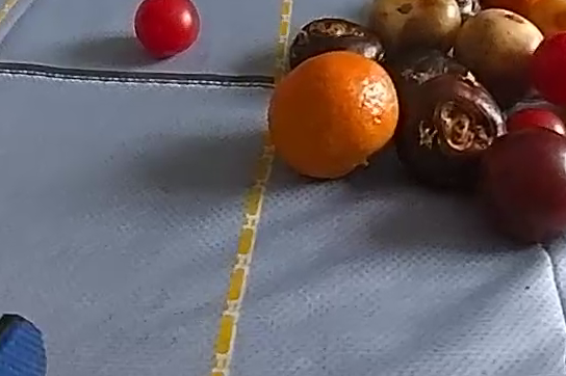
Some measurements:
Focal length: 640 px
Prompt: Does the big orange at (333, 113) have a width larger than 10 centimeters?
Response: Nope.

Prompt: which of the big orange at (333, 113) and the dark brown fruit at (327, 33) does the camera see from farther away
Response: I'd go with the dark brown fruit.

